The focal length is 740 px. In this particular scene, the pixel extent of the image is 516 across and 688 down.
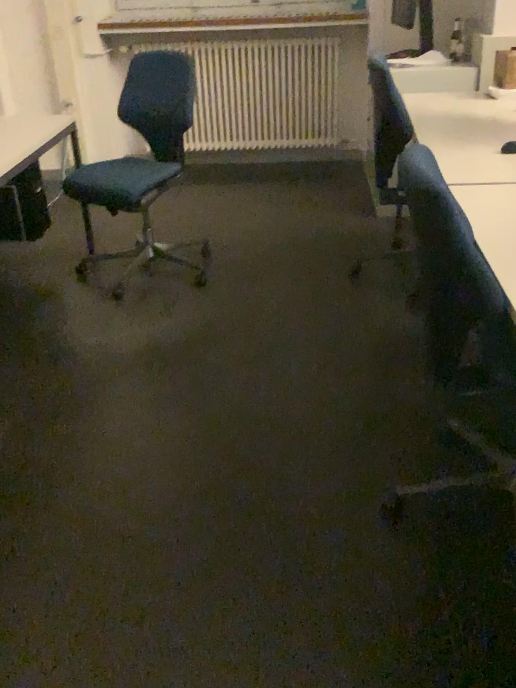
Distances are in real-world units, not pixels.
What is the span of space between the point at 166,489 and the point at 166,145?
1.83 metres

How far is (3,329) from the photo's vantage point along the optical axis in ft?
10.3

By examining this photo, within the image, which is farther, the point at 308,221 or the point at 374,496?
the point at 308,221

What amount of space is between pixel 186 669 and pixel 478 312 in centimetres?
101

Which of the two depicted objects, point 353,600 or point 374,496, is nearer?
point 353,600

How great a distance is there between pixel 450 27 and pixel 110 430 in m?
3.62

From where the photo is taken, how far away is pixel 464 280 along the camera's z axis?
163 cm

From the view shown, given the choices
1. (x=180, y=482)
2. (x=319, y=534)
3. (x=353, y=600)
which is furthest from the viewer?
(x=180, y=482)

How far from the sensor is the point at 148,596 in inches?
72.4

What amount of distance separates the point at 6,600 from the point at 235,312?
164 cm

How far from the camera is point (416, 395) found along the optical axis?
8.43 ft

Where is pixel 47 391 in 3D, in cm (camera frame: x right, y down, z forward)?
(-76, 17, 270)

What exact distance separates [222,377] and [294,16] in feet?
10.1

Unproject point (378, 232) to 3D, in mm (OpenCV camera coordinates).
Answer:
(657, -612, 4011)

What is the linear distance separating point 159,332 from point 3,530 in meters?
1.18

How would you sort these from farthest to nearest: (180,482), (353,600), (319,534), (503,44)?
(503,44)
(180,482)
(319,534)
(353,600)

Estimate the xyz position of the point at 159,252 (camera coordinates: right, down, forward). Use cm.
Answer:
(-50, -47, 377)

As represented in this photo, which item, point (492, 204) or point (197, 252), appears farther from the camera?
point (197, 252)

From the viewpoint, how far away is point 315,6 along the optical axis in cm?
481

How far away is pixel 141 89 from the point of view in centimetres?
344

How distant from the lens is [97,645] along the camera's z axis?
1722mm

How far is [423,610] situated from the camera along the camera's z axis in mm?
1753

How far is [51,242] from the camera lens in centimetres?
409
